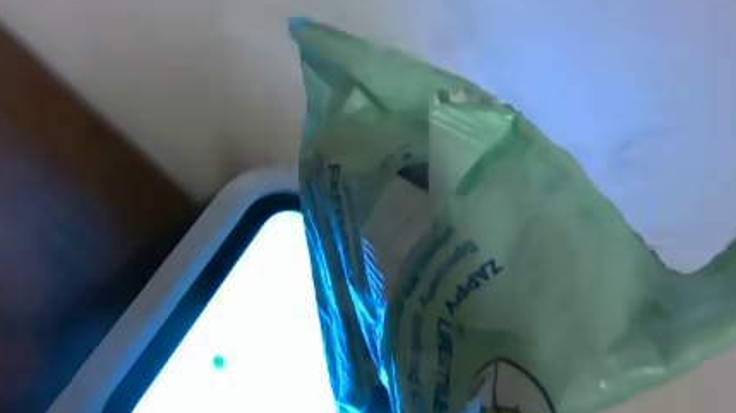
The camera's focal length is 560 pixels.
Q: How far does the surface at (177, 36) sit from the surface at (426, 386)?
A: 0.169 m
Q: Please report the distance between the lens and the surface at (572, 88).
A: 0.175 m
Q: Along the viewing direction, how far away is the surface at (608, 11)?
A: 0.159 m
